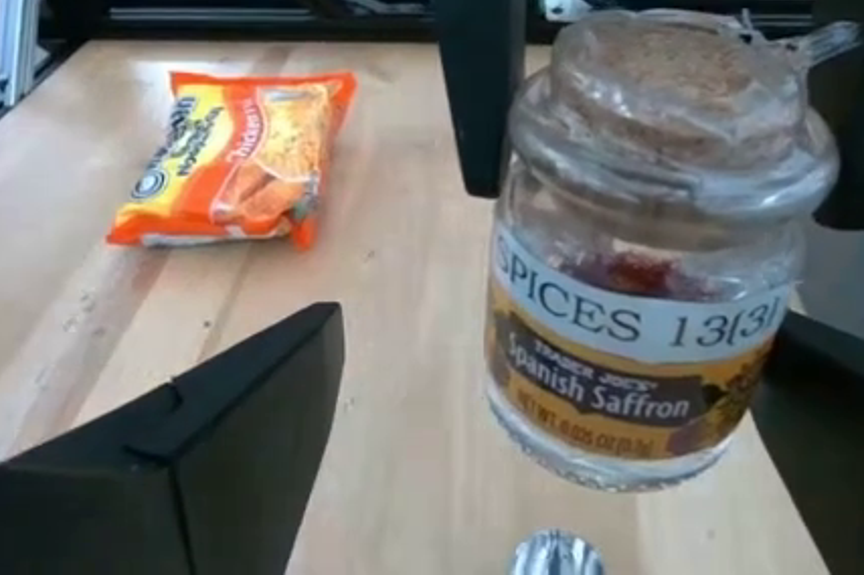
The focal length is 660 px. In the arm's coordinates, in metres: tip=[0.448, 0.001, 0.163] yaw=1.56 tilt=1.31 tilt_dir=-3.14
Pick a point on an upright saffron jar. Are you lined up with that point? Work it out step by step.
Upright saffron jar: pixel (660, 252)
Spot straight below the gripper: (534, 324)
Error right in the image ≈ 0.011 m
Error up in the image ≈ -0.023 m, ignoring height (the point only appears above the landing spot because of the viewpoint)
Image right, in the arm's axes = (cos(yaw), sin(yaw)) = (cos(1.56), sin(1.56)) = (0.011, 1.000)
Image up, in the arm's axes = (-sin(yaw), cos(yaw)) = (-1.000, 0.011)
Move = error right × image right + error up × image up = 0.011 × (0.011, 1.000) + (-0.023) × (-1.000, 0.011) = (0.023, 0.011) m
New position = tip + move = (0.448, 0.001) + (0.023, 0.011) = (0.471, 0.012) m
Length of the move = √(0.023² + 0.011²) = 0.025 m
Lined up (within 0.02 m)? 0.025 ≥ 0.02, so no
